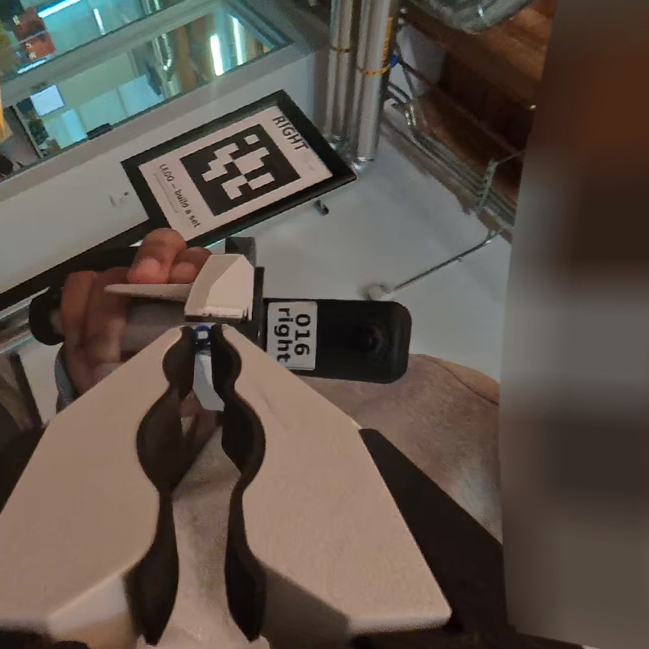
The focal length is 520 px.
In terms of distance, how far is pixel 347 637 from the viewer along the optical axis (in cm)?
6.2

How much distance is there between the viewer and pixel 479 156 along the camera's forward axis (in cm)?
363.8

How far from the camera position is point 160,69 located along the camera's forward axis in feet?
13.899

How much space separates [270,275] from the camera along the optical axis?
3.190 metres

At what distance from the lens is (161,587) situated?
0.066 m

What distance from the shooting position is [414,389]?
1.249 ft

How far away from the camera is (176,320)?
23.4 cm

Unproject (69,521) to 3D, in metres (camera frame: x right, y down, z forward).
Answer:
(-0.037, 0.029, 0.067)

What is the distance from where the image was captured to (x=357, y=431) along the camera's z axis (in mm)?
97

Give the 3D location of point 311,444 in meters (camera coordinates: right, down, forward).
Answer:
(-0.003, 0.022, 0.091)

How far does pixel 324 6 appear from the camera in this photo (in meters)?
3.441

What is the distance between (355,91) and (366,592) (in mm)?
3302

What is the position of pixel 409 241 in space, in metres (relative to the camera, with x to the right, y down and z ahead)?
(0.466, -0.476, 3.400)

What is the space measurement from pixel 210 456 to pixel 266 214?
0.539m
